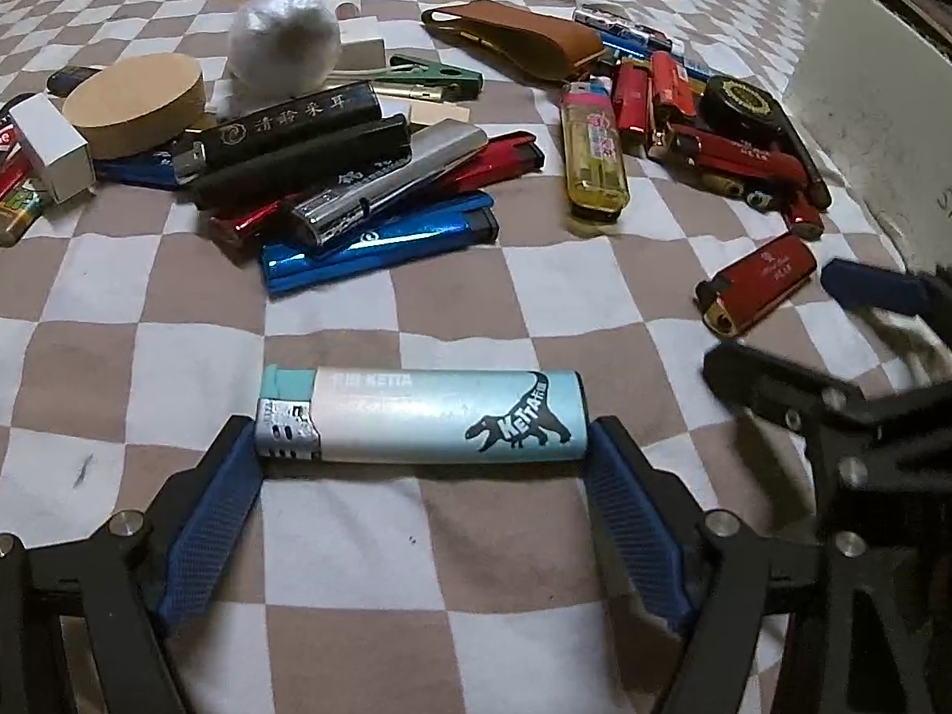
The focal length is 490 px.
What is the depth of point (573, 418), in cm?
11.0
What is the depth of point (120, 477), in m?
0.10
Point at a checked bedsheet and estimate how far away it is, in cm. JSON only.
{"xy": [345, 626], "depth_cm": 8.7}
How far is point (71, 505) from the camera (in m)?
0.09
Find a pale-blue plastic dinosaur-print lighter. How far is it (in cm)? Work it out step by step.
Position in the image: (425, 414)
Opposite edges: (420, 465), (422, 370)
Size in the image = √((422 − 420)² + (465 − 370)²) = 95 px
Physical size ≈ 2.3 cm
Depth = focal length × physical size ÷ size in the image = 490 × 2.3 ÷ 95 = 11.9 cm
